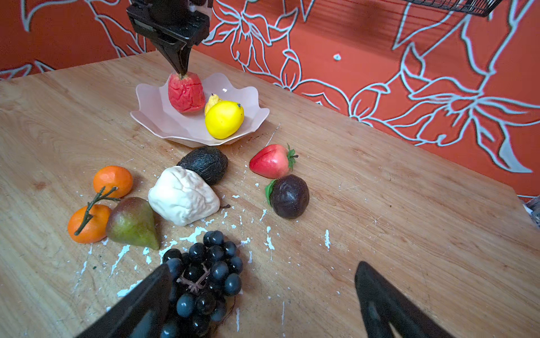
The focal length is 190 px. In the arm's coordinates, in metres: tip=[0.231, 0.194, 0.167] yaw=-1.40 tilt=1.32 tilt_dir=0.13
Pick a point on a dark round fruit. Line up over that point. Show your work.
Dark round fruit: pixel (233, 282)
Going straight down, the gripper lands at: (244, 336)
Offset right in the image ≈ -0.017 m
Offset up in the image ≈ 0.031 m
Image right, in the arm's axes = (cos(yaw), sin(yaw)) = (cos(-1.40), sin(-1.40)) = (0.170, -0.985)
Image up, in the arm's axes = (-sin(yaw), cos(yaw)) = (0.985, 0.170)
Move = offset right × image right + offset up × image up = -0.017 × (0.170, -0.985) + 0.031 × (0.985, 0.170) = (0.028, 0.022) m
New position = tip + move = (0.231, 0.194) + (0.028, 0.022) = (0.259, 0.216) m
Distance to move = √(0.028² + 0.022²) = 0.036 m
Already lined up (within 0.02 m)? 0.036 ≥ 0.02, so no
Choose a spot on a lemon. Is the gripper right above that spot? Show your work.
Lemon: pixel (224, 119)
Going straight down, the gripper lands at: (244, 336)
Offset right in the image ≈ -0.068 m
Offset up in the image ≈ 0.286 m
Image right, in the arm's axes = (cos(yaw), sin(yaw)) = (cos(-1.40), sin(-1.40)) = (0.170, -0.985)
Image up, in the arm's axes = (-sin(yaw), cos(yaw)) = (0.985, 0.170)
Move = offset right × image right + offset up × image up = -0.068 × (0.170, -0.985) + 0.286 × (0.985, 0.170) = (0.270, 0.116) m
New position = tip + move = (0.231, 0.194) + (0.270, 0.116) = (0.501, 0.310) m
Distance to move = √(0.270² + 0.116²) = 0.294 m
Lined up (within 0.02 m)? 0.294 ≥ 0.02, so no
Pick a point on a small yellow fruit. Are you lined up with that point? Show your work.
Small yellow fruit: pixel (214, 99)
Going straight down, the gripper lands at: (244, 336)
Offset right in the image ≈ -0.097 m
Offset up in the image ≈ 0.348 m
Image right, in the arm's axes = (cos(yaw), sin(yaw)) = (cos(-1.40), sin(-1.40)) = (0.170, -0.985)
Image up, in the arm's axes = (-sin(yaw), cos(yaw)) = (0.985, 0.170)
Move = offset right × image right + offset up × image up = -0.097 × (0.170, -0.985) + 0.348 × (0.985, 0.170) = (0.326, 0.155) m
New position = tip + move = (0.231, 0.194) + (0.326, 0.155) = (0.557, 0.349) m
Distance to move = √(0.326² + 0.155²) = 0.361 m
Lined up (within 0.02 m)? 0.361 ≥ 0.02, so no
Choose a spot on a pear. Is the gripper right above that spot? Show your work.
Pear: pixel (130, 224)
Going straight down, the gripper lands at: (244, 336)
Offset right in the image ≈ -0.138 m
Offset up in the image ≈ 0.079 m
Image right, in the arm's axes = (cos(yaw), sin(yaw)) = (cos(-1.40), sin(-1.40)) = (0.170, -0.985)
Image up, in the arm's axes = (-sin(yaw), cos(yaw)) = (0.985, 0.170)
Move = offset right × image right + offset up × image up = -0.138 × (0.170, -0.985) + 0.079 × (0.985, 0.170) = (0.054, 0.149) m
New position = tip + move = (0.231, 0.194) + (0.054, 0.149) = (0.285, 0.343) m
Distance to move = √(0.054² + 0.149²) = 0.158 m
Lined up (within 0.02 m)? 0.158 ≥ 0.02, so no
